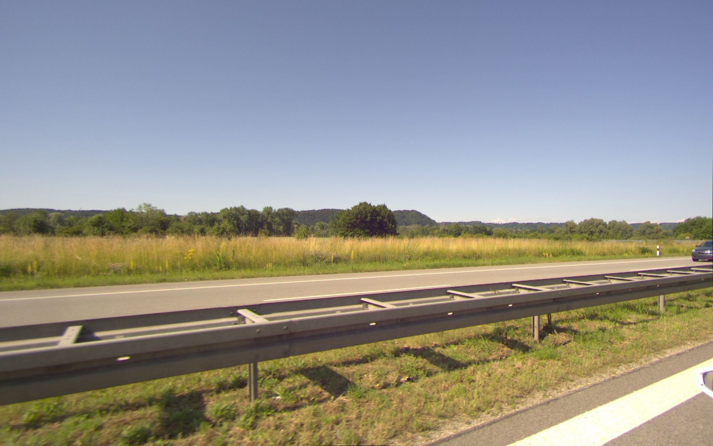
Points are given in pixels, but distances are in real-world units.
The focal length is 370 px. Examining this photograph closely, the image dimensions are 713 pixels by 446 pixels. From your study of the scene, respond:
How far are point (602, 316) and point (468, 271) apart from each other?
8.84 metres

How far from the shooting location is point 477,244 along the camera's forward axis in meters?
28.4

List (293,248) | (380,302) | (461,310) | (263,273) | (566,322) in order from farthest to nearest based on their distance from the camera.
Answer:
(293,248) > (263,273) > (566,322) > (461,310) > (380,302)

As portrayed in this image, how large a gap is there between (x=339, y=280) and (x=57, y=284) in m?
8.63

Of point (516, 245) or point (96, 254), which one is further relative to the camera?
point (516, 245)

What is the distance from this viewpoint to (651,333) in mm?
5105

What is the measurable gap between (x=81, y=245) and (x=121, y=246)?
5.17 ft

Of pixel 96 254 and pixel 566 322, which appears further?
pixel 96 254

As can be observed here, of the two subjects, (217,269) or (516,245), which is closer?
(217,269)

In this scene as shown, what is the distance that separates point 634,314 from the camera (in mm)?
6302

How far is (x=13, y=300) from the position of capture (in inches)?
323

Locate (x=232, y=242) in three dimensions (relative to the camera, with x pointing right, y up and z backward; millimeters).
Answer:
(-6452, -846, -18579)

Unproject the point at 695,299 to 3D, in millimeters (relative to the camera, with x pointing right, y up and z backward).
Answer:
(7194, -1509, -7814)

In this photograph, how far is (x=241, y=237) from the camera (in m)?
20.4

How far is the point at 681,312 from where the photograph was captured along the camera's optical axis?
256 inches

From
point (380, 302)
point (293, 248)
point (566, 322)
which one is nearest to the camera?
point (380, 302)

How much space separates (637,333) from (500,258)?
59.7ft

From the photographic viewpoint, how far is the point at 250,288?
1001 centimetres

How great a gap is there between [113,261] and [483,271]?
1587 cm

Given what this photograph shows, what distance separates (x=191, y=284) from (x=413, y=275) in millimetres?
7476

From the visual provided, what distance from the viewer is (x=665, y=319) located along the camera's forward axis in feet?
19.8

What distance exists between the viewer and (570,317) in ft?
20.5

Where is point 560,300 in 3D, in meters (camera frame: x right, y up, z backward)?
(2.73, -0.97, -4.96)
